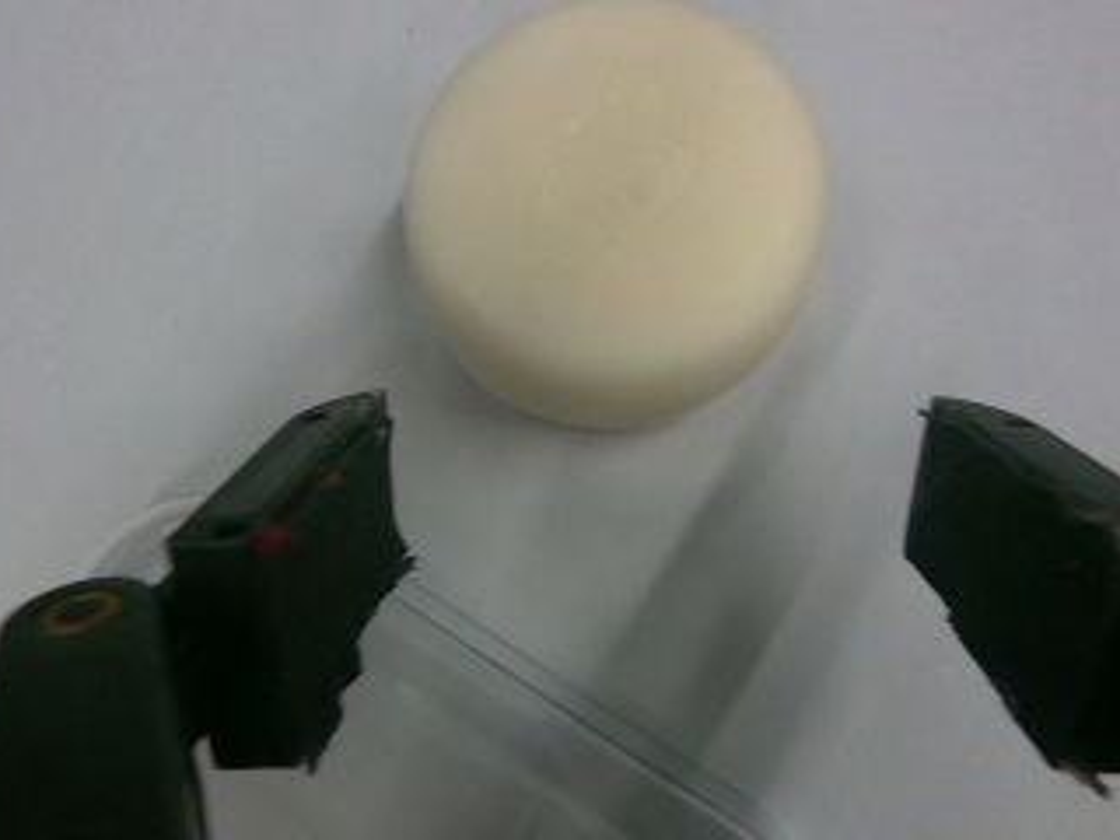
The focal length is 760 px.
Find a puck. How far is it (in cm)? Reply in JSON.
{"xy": [614, 197], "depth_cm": 11.0}
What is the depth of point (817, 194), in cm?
11.1
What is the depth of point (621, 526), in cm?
13.9
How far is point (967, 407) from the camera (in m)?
0.092
